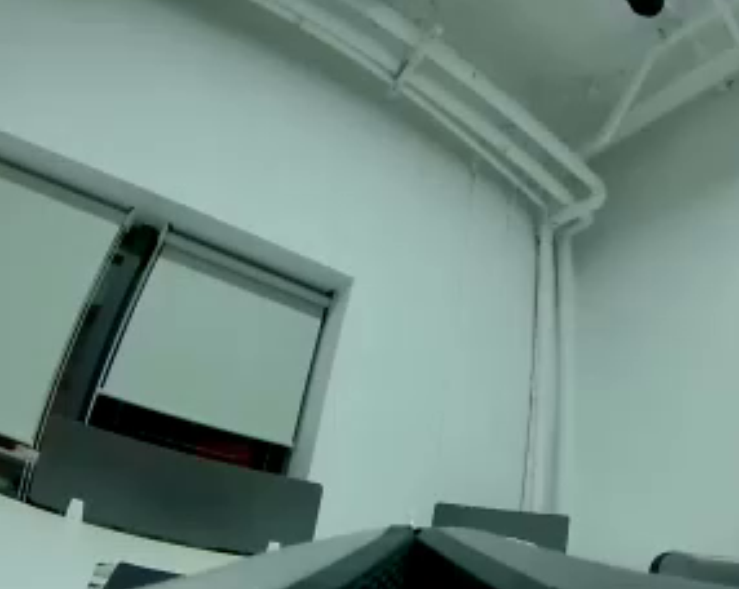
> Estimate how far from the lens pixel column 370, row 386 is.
139 cm
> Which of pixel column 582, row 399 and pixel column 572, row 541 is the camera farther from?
Pixel column 582, row 399
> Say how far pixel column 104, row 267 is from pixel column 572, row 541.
228 cm
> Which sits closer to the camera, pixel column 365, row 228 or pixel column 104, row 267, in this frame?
Pixel column 104, row 267
